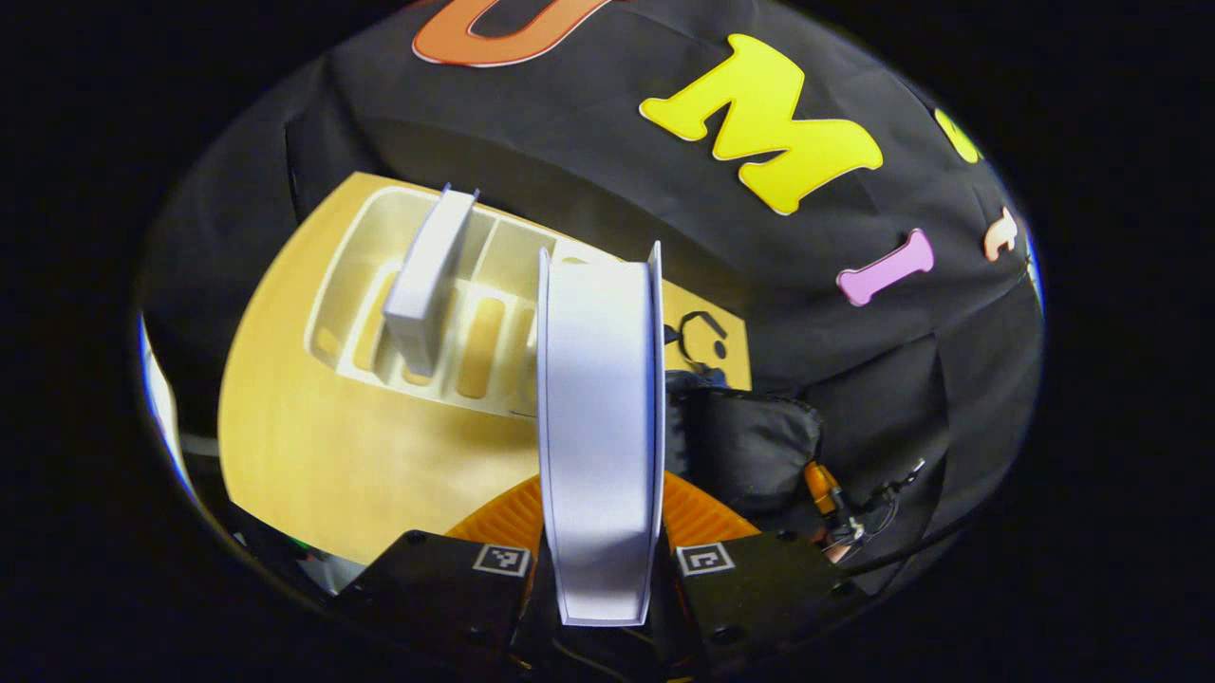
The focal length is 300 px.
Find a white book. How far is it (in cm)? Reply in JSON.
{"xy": [601, 417], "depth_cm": 9.8}
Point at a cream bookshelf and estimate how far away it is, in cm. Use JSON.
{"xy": [495, 260], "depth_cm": 38.6}
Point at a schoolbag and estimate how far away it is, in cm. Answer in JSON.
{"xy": [750, 436], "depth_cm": 43.9}
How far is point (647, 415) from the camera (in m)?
0.099
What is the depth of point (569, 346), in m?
0.102
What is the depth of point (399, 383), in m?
0.348
